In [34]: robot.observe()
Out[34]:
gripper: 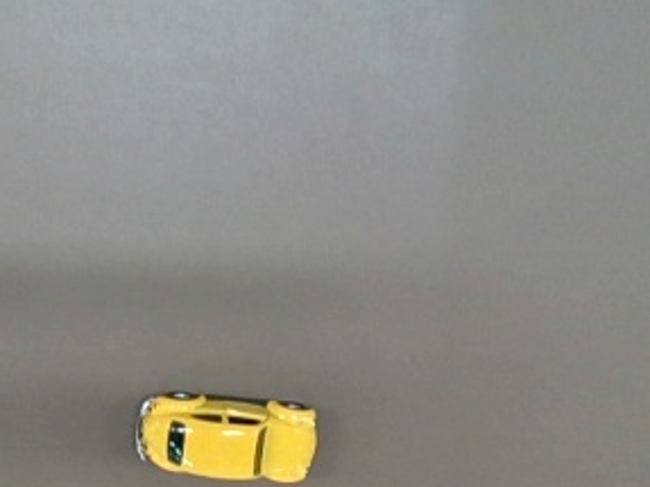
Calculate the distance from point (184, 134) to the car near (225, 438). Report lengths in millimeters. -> Looks like 179 millimeters.
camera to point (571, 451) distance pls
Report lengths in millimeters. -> The depth is 586 millimeters.
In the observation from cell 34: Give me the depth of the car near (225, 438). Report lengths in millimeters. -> Depth: 505 millimeters.
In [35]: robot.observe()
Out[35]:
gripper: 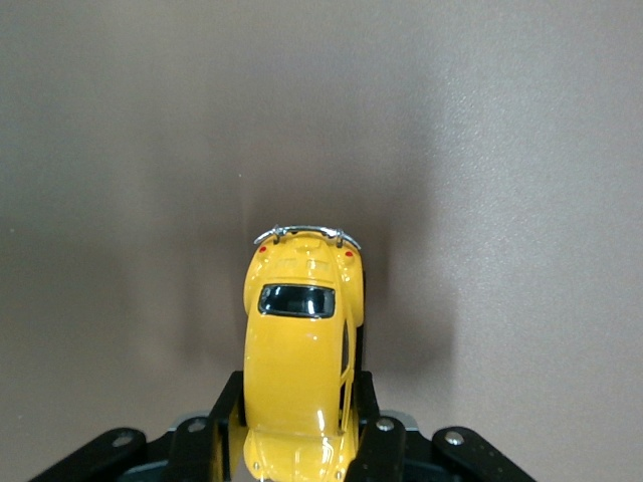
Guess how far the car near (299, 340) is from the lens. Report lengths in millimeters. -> 127 millimeters.
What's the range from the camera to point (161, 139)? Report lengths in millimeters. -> It's about 163 millimeters away.
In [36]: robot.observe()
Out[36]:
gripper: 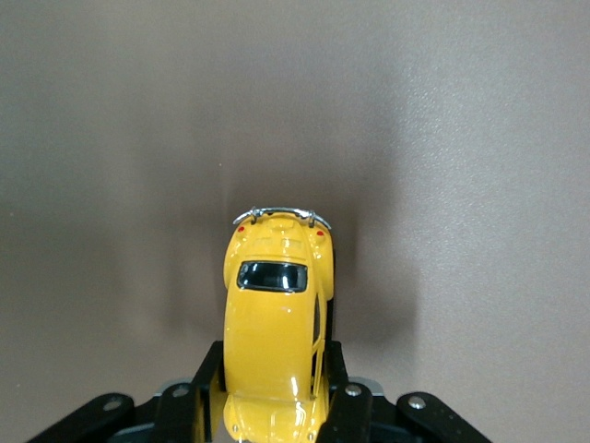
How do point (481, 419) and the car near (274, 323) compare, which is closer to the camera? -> It's the car near (274, 323).
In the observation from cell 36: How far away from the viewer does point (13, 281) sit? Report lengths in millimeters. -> Point (13, 281) sits about 188 millimeters away.
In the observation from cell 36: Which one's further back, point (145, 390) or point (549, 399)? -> Probably point (145, 390).
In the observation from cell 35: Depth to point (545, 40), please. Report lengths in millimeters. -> 137 millimeters.
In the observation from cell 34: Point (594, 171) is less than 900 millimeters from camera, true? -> Yep
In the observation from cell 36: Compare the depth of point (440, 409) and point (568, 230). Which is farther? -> It would be point (568, 230).
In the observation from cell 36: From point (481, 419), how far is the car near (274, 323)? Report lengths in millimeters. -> Roughly 112 millimeters.
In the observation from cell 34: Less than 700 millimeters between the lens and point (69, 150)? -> Yep
